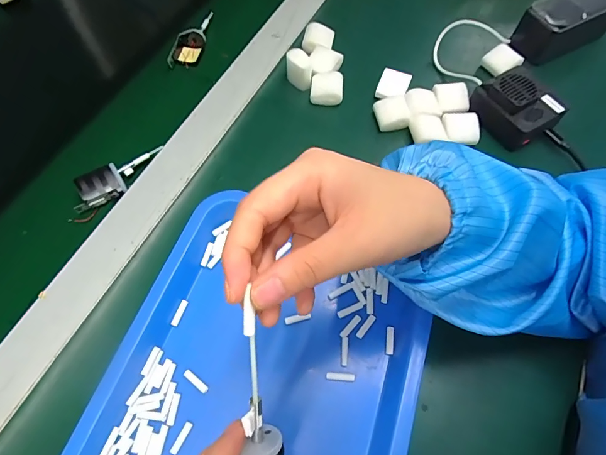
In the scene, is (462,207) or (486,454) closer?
(462,207)

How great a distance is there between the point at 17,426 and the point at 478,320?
0.347 meters

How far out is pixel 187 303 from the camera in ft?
1.108

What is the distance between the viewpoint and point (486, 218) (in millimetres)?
209

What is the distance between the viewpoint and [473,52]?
50.8 cm

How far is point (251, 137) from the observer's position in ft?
1.423

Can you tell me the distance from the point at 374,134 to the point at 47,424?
0.402 meters

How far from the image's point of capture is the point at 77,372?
1.043ft

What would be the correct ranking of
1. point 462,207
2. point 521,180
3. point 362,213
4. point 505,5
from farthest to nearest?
1. point 505,5
2. point 521,180
3. point 462,207
4. point 362,213

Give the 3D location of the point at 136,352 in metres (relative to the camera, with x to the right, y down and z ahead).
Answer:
(-0.134, 0.100, 0.309)

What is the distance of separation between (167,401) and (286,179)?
0.225 meters

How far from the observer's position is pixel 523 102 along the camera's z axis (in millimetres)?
401

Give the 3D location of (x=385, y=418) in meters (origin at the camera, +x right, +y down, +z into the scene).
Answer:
(0.063, 0.148, 0.298)

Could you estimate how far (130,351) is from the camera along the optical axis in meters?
0.308

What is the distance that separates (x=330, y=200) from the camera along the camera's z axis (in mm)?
178

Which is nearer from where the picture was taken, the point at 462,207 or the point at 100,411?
the point at 462,207

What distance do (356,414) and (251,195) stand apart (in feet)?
0.699

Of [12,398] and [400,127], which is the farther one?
[400,127]

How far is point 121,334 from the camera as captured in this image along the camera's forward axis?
1.097 ft

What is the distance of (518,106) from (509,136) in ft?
0.107

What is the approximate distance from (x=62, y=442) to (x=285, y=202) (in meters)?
0.276

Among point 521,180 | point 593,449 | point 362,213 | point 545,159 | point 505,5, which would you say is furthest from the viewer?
point 505,5

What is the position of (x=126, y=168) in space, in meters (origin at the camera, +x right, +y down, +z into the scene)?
(-0.185, -0.062, 0.406)
